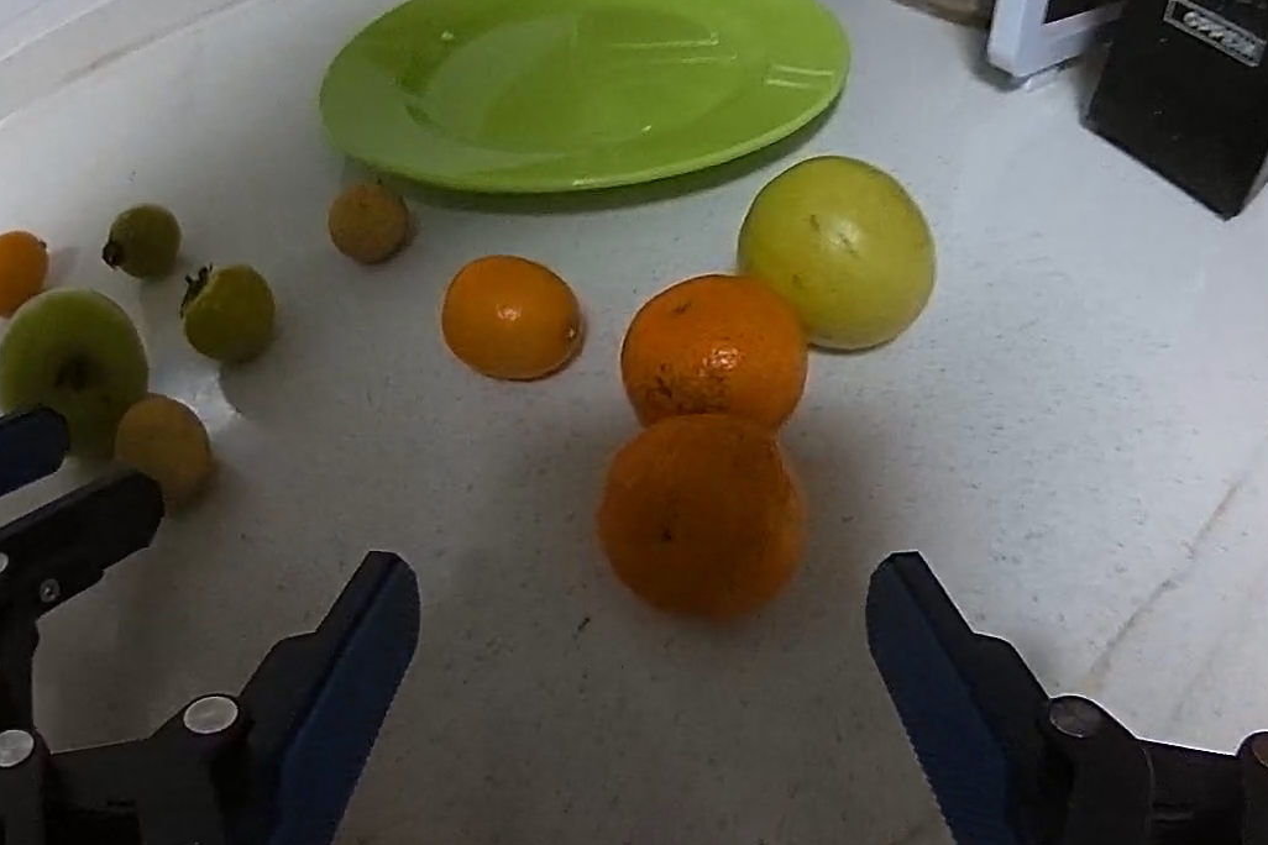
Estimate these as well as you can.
Q: Does the orange @ column 703, row 504 measure under 4 in across?
A: Yes.
Q: which way does the orange @ column 703, row 504 move in the image to get to the lime-green plate @ column 607, row 69, up or down?
A: Up.
Q: Tell me whether the orange @ column 703, row 504 has to head closer to the camera or farther from the camera to reach the lime-green plate @ column 607, row 69.
A: Farther.
